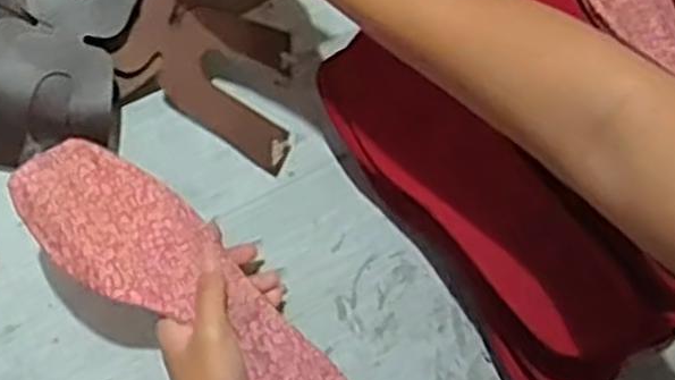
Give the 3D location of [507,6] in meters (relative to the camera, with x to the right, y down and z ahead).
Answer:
(0.078, -0.085, 0.400)

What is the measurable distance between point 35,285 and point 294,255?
17.3cm

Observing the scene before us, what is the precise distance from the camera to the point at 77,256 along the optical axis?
501 mm

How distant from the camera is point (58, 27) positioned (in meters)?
0.573

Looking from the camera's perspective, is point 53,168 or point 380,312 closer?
point 53,168

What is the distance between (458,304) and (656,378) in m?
0.136

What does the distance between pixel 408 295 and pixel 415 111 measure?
0.437ft

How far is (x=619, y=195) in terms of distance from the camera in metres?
0.363

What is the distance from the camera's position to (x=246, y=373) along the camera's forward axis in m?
0.517

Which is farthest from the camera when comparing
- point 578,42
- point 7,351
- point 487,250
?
point 7,351

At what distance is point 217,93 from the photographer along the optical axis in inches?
23.43

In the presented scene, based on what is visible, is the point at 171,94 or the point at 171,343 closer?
the point at 171,343

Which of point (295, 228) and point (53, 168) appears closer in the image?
point (53, 168)

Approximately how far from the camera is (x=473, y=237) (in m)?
0.517

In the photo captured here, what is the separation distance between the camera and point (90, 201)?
0.518 m

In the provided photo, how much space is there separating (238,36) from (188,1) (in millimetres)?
42

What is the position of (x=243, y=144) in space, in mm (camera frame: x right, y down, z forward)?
(-66, -32, 603)

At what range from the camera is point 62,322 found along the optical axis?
571mm

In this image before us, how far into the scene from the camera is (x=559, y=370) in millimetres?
528

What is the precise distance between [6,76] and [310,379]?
27.6cm

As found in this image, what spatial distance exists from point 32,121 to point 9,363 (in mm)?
158

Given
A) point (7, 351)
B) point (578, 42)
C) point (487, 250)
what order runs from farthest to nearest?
point (7, 351)
point (487, 250)
point (578, 42)

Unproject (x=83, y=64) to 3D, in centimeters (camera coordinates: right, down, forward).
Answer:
(-16.9, -8.4, 56.9)
